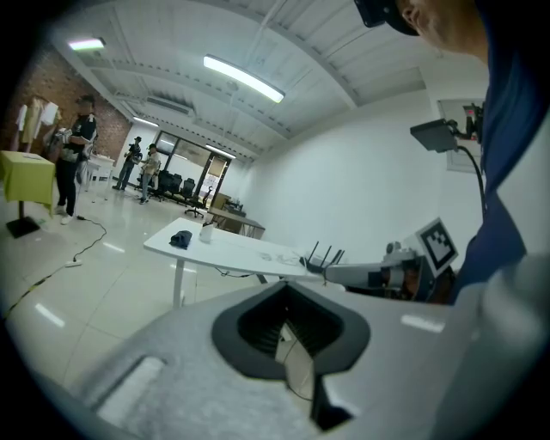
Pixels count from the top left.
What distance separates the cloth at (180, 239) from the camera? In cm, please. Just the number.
49.4
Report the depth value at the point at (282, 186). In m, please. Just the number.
2.209
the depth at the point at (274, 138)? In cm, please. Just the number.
314.5
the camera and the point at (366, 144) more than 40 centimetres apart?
yes
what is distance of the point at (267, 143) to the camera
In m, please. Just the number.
3.553
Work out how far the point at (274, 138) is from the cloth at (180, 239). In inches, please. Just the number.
136.5
